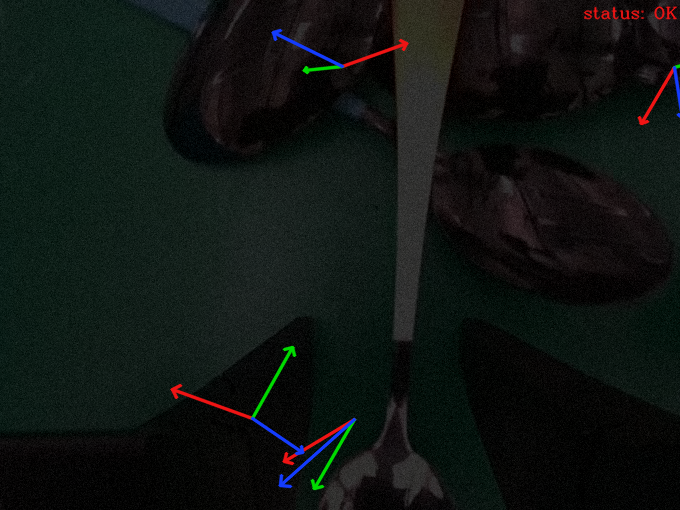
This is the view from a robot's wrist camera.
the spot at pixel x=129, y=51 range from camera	12.2 cm
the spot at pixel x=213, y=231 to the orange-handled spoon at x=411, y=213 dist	4.8 cm
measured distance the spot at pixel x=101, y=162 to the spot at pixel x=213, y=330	5.2 cm
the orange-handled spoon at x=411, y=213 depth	10.5 cm
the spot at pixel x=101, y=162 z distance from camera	11.7 cm
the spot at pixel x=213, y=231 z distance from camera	11.3 cm
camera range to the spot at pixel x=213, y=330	10.9 cm
